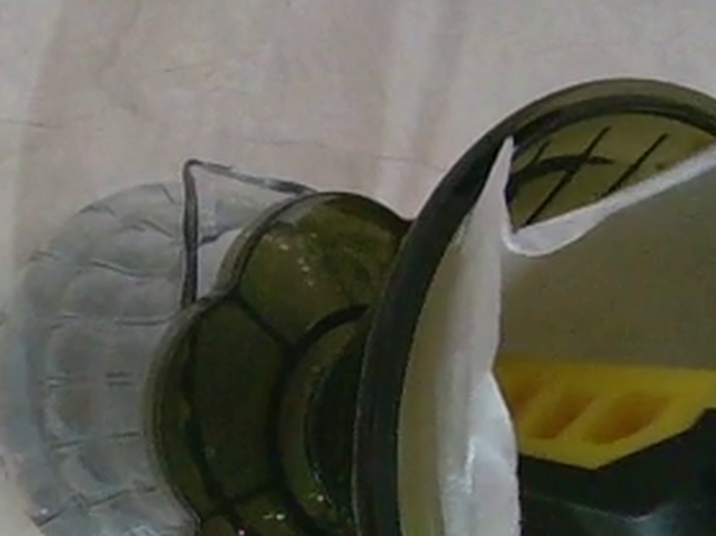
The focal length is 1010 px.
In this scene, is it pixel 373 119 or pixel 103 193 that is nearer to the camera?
pixel 103 193

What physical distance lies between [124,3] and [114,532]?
5.92 inches

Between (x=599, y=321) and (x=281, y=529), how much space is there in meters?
0.08

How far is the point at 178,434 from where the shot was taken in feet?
0.60

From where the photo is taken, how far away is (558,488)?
124 mm

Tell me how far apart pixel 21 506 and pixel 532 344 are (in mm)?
167

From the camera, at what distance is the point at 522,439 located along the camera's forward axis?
0.447ft

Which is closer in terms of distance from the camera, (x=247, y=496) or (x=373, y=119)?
(x=247, y=496)

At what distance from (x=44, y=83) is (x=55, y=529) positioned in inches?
4.82

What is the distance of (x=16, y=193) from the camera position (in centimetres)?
26.6

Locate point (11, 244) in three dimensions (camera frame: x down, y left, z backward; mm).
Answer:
(-6, 94, -263)

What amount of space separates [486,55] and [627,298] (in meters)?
0.24

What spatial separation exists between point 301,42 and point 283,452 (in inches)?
6.73

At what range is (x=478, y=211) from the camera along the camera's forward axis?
0.12 meters

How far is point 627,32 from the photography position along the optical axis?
0.41 metres

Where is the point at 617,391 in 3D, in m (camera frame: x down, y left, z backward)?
(0.016, -0.033, -0.136)

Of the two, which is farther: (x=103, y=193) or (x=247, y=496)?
(x=103, y=193)

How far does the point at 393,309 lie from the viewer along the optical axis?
12.1cm

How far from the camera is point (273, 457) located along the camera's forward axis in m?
0.19

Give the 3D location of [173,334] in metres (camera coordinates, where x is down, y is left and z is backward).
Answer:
(0.013, 0.035, -0.188)

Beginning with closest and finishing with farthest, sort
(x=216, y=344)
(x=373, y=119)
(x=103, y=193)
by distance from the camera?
(x=216, y=344), (x=103, y=193), (x=373, y=119)

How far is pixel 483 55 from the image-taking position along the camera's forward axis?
1.204 feet

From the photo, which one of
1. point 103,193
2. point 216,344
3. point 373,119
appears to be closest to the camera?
point 216,344
